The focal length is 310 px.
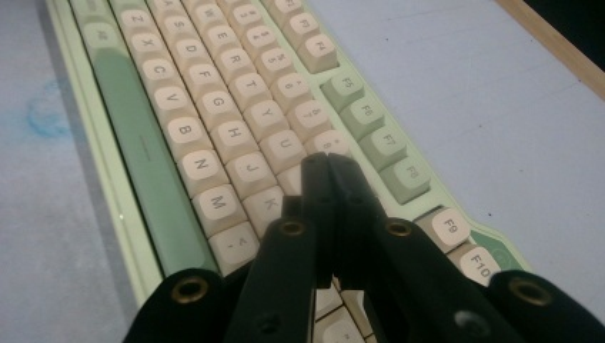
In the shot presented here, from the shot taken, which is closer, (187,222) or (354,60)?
(187,222)

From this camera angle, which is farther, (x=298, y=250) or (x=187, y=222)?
(x=187, y=222)

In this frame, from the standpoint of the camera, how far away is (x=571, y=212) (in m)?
0.206

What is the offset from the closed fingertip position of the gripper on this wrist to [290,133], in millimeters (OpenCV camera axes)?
(-14, -24, 33)

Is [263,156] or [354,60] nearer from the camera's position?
[263,156]

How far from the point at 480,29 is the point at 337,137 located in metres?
0.244

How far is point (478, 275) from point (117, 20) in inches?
8.41

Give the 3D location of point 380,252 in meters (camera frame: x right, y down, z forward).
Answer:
(0.017, 0.018, 0.069)

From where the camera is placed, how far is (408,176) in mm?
141

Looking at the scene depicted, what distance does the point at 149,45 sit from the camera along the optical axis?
15.5cm

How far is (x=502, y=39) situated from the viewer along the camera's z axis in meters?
0.294

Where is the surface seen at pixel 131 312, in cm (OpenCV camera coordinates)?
(-6.9, 5.7, 12.5)

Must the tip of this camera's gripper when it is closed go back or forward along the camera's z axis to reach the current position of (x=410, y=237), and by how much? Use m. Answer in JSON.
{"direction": "back", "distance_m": 0.042}

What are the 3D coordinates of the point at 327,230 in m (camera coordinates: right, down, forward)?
(0.007, 0.015, 0.081)

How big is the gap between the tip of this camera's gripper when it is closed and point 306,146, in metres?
0.039

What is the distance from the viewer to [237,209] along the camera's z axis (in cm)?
12.5

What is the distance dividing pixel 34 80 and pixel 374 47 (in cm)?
22.1

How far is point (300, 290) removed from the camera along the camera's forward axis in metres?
0.056

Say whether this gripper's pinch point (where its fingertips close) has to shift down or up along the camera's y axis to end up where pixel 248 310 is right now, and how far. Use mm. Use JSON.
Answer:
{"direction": "down", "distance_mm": 17}

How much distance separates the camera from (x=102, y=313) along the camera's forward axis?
12.2cm

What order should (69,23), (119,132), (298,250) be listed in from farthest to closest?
1. (69,23)
2. (119,132)
3. (298,250)

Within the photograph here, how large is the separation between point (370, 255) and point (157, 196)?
87mm

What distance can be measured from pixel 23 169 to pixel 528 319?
19.1 cm

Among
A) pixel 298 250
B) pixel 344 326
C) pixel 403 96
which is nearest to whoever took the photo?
pixel 298 250

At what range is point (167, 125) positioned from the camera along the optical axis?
13.6 centimetres

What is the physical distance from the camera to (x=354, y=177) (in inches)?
3.64

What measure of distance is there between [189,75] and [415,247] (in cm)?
13.3
